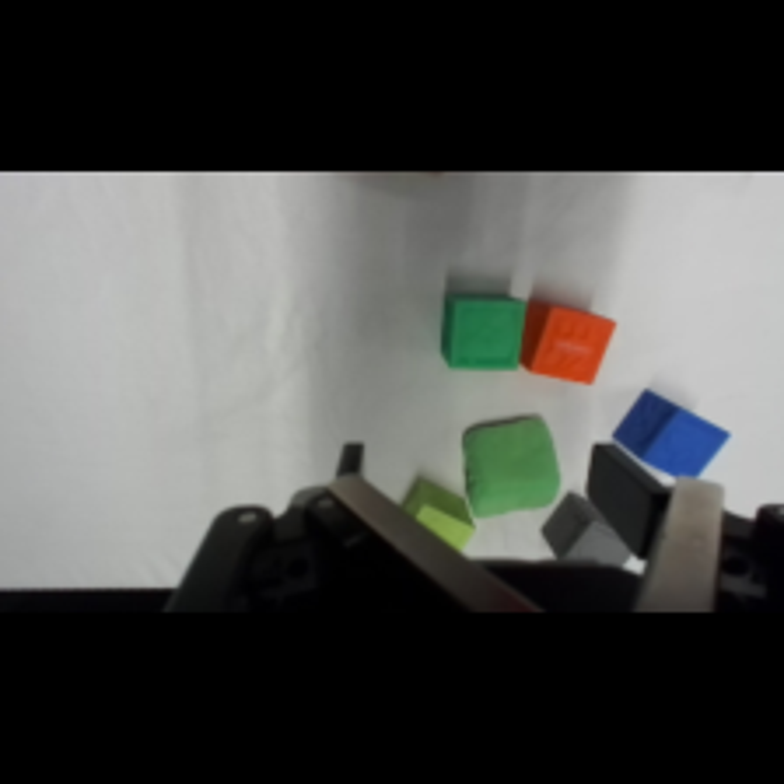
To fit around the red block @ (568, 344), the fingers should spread 2.5 inches.
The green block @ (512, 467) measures 3.2 inches across.
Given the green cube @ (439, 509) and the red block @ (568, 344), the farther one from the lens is the green cube.
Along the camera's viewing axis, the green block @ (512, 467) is 14.9 inches out.
